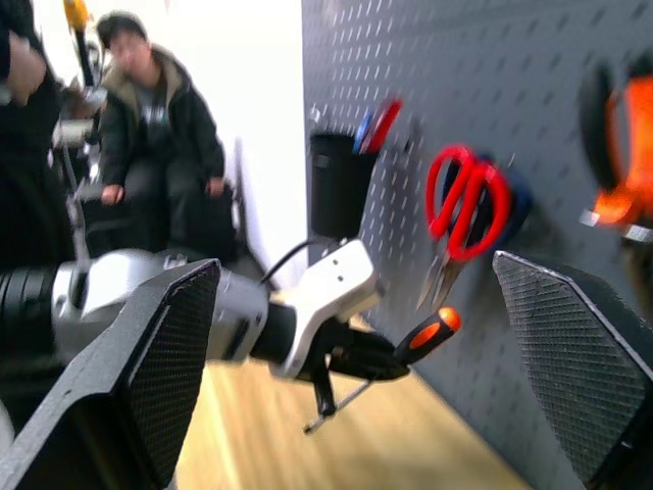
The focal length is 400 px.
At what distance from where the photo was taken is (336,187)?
0.456m

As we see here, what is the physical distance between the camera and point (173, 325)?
7.5 centimetres

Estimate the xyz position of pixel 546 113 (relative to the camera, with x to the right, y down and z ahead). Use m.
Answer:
(0.166, -0.100, 0.294)

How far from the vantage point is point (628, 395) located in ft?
0.200

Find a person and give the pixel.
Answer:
(154, 153)

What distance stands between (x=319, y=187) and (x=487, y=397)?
0.295 metres

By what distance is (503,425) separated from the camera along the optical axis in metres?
0.405

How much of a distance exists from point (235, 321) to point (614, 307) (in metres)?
0.231

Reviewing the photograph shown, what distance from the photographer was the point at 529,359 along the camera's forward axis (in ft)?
0.298

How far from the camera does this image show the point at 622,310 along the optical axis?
0.226ft

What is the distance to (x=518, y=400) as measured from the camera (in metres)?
0.381

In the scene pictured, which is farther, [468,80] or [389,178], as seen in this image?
[389,178]

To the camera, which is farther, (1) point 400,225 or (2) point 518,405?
(1) point 400,225

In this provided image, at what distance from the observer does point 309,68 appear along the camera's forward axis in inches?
26.52

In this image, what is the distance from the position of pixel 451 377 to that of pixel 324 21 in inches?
20.87

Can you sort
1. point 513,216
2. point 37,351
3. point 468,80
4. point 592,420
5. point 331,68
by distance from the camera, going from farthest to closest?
point 331,68
point 468,80
point 513,216
point 37,351
point 592,420

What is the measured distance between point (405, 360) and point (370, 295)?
0.091 m

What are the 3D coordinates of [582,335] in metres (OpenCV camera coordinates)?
(0.047, 0.016, 0.071)
